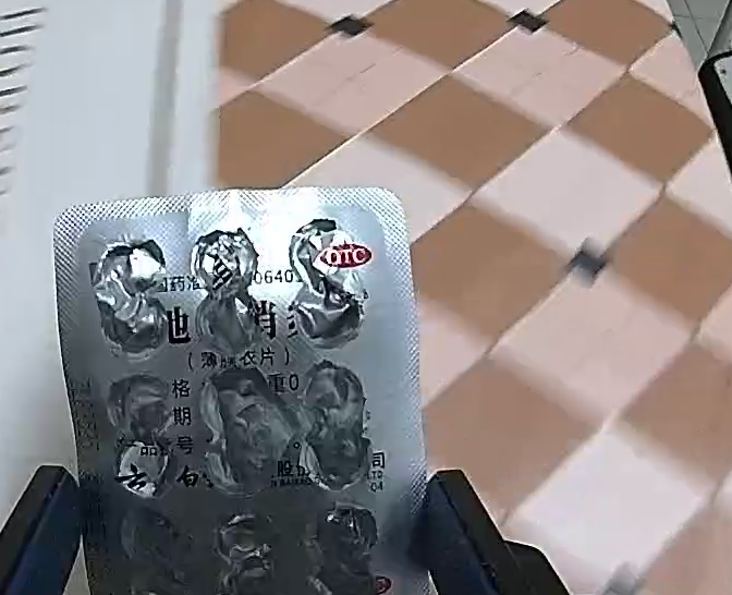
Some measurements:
depth check: the silver blister pack seen at column 247, row 451 beyond point column 70, row 67?
A) No
B) Yes
Answer: A
How far back from the lens is point column 215, row 255?
A) 15 millimetres
B) 109 millimetres
C) 56 millimetres
D) 29 millimetres
Answer: B
From point column 167, row 166, how far is the silver blister pack seen at column 247, row 451?
A) 194 millimetres
B) 95 millimetres
Answer: A
What's the depth to point column 556, row 364?
A) 368 millimetres
B) 243 millimetres
C) 160 millimetres
Answer: B
